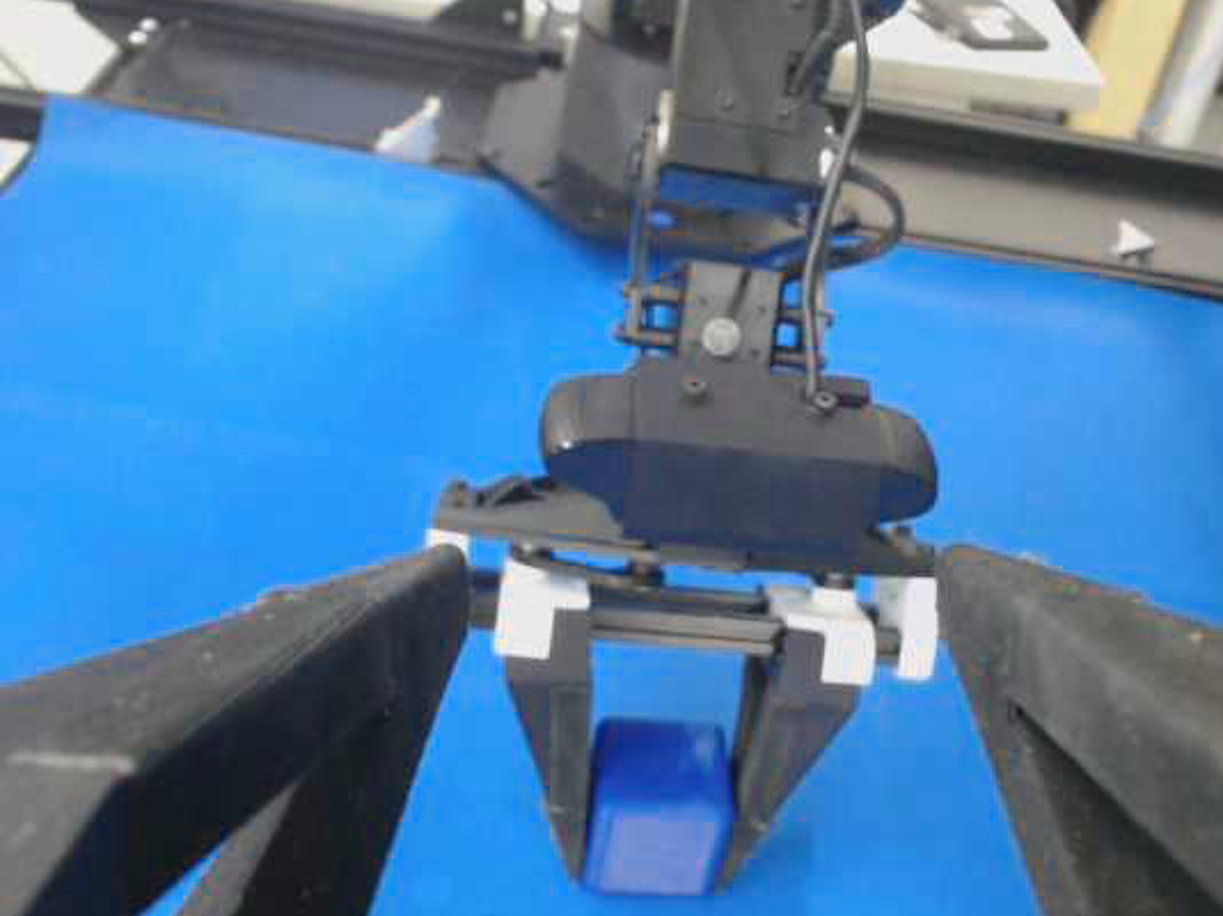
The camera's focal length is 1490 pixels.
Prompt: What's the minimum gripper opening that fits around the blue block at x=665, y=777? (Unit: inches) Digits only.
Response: 1.6

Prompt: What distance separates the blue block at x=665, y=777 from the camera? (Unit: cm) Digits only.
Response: 42.6

